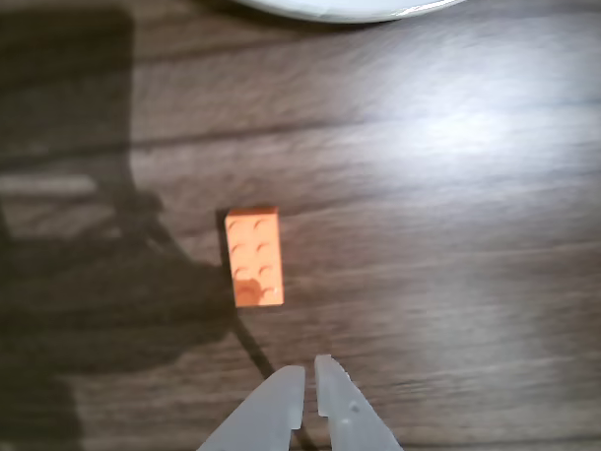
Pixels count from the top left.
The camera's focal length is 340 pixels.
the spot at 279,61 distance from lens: 104 millimeters
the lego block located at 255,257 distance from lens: 108 millimeters
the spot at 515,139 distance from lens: 115 millimeters
